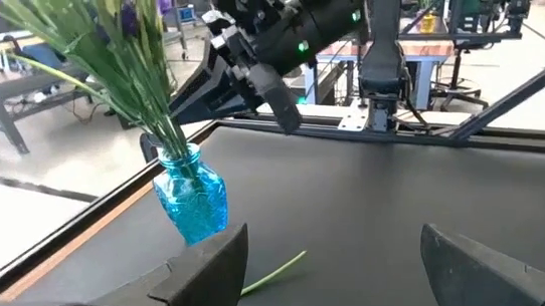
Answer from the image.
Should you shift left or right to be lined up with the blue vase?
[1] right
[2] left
2
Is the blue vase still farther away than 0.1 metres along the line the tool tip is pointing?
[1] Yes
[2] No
1
